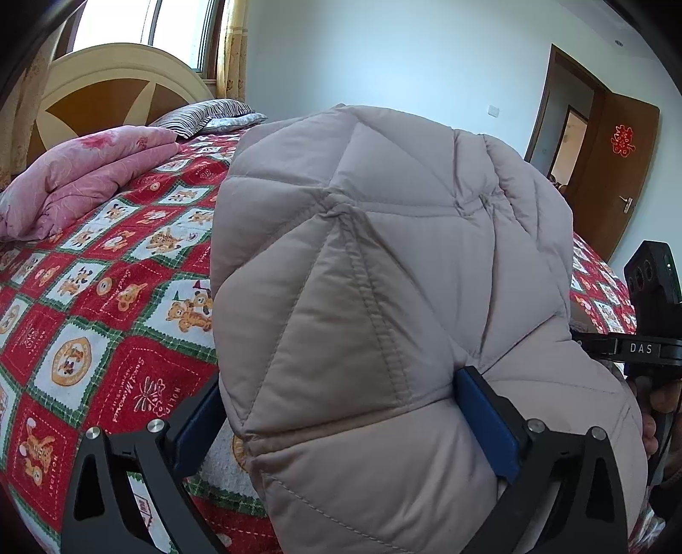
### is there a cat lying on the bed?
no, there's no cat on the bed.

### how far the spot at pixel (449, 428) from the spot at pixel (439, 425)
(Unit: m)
about 0.004 m

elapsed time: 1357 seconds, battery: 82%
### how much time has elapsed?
1357 seconds have elapsed.

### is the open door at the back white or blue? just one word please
brown

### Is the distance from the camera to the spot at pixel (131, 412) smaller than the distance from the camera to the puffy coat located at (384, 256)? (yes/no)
no

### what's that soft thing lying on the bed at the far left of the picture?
a folded pink quilt

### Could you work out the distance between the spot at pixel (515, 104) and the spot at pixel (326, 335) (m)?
about 2.657 m

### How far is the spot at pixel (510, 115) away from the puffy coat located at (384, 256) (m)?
about 2.587 m

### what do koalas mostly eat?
koalas mostly eat eucalyptus leaves.

